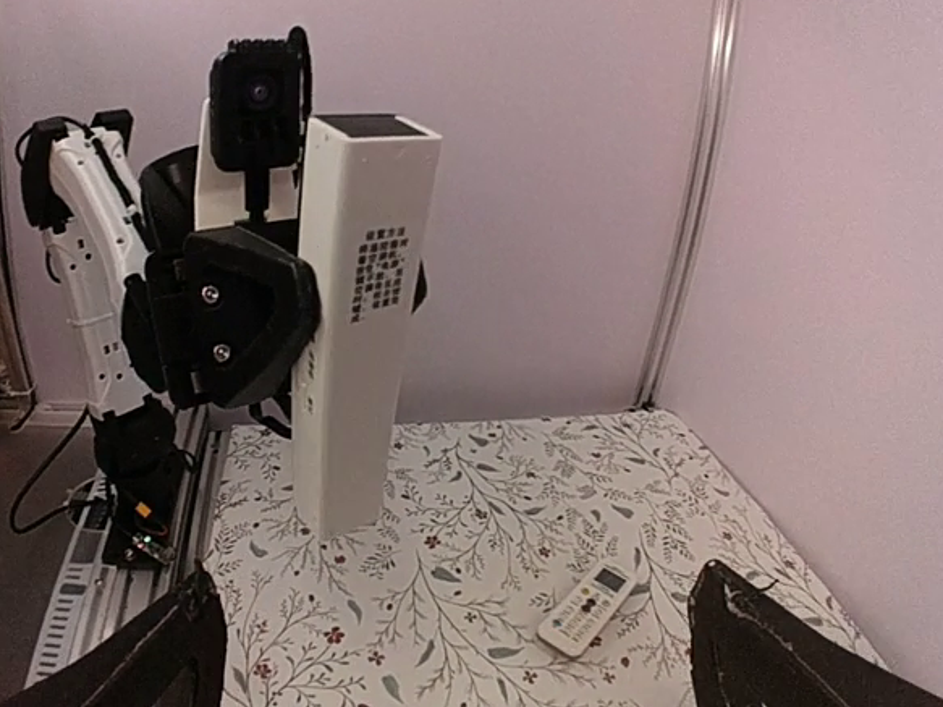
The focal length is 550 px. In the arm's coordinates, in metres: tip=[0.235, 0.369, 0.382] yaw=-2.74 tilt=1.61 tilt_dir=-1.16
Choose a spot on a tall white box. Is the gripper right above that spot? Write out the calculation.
Tall white box: pixel (353, 423)
Going straight down, the gripper lands: below the picture
Gap right in the picture ~ -0.030 m
Gap up in the picture ~ 0.075 m
Picture right, in the arm's axes = (cos(yaw), sin(yaw)) = (cos(-2.74), sin(-2.74)) = (-0.920, -0.391)
Picture up, in the arm's axes = (-sin(yaw), cos(yaw)) = (0.391, -0.920)
Move = gap right * picture right + gap up * picture up = -0.030 * (-0.920, -0.391) + 0.075 * (0.391, -0.920) = (0.057, -0.057) m
Target = tip + move = (0.235, 0.369) + (0.057, -0.057) = (0.292, 0.312) m
Length of the move = sqrt(0.057**2 + (-0.057)**2) = 0.081 m
Lined up (within 0.02 m)? 0.081 >= 0.02, so no
